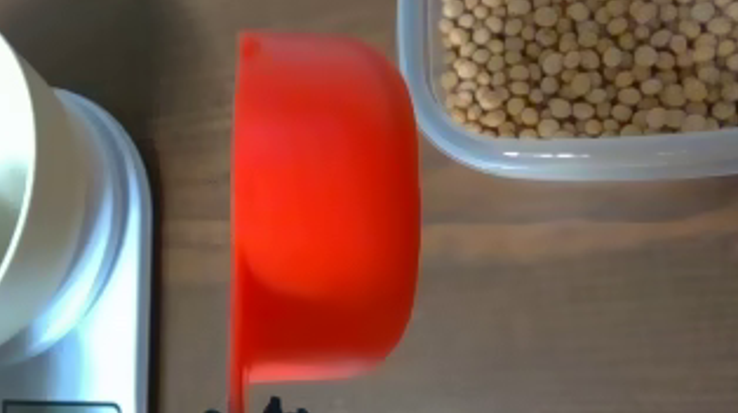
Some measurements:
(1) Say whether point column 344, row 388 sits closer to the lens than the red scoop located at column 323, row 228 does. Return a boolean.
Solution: false
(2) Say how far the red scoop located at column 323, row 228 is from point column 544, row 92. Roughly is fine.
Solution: 8 inches
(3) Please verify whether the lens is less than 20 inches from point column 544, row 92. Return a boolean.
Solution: true
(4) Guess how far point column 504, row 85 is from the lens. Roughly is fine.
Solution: 11 inches
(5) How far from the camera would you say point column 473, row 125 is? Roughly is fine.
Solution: 11 inches
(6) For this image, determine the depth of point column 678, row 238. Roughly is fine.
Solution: 12 inches
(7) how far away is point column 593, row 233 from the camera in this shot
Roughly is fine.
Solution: 13 inches
